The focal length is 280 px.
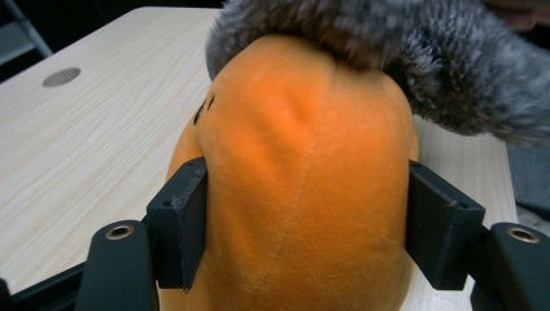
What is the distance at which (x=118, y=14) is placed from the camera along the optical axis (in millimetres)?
1275

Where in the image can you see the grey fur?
[404, 53]

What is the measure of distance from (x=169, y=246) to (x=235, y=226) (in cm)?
1.8

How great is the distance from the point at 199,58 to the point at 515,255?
0.381 metres

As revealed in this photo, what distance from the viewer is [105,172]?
0.814ft

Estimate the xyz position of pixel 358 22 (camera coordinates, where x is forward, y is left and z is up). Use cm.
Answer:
(9.4, -2.8, 4.5)

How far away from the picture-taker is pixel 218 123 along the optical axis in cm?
8.5

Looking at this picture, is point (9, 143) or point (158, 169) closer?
point (158, 169)

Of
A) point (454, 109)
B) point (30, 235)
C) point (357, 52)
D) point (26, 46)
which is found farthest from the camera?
point (26, 46)

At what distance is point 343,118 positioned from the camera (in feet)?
0.249

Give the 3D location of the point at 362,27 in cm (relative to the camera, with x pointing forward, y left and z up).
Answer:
(9.5, -2.9, 4.3)

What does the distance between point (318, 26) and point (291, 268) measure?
0.081 meters

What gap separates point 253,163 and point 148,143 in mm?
225

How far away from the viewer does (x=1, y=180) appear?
257 millimetres

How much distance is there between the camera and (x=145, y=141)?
0.271m

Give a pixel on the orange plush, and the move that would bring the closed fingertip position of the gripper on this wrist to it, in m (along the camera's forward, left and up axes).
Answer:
(305, 161), offset (-0.041, 0.002, 0.006)

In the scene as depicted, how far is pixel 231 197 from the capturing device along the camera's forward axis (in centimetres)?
7.7

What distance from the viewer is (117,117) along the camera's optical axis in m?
0.304

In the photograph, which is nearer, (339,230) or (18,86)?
(339,230)
